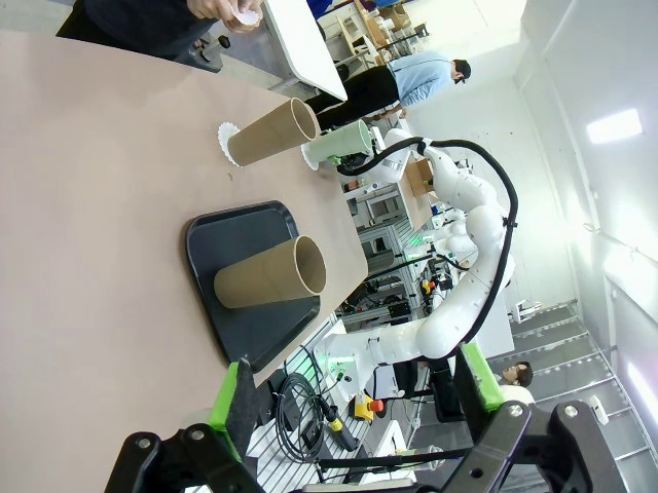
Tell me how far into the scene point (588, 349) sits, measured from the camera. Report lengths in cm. Maybe 413.6 cm.
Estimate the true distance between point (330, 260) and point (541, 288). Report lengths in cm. That's roughly 562.2 cm.
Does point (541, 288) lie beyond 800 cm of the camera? No.
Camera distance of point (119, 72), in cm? I'd say 46.2 cm.
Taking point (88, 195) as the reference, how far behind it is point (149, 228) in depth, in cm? Roughly 8.1 cm.
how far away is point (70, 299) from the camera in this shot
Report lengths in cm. Point (70, 299) sits about 33.9 cm away.
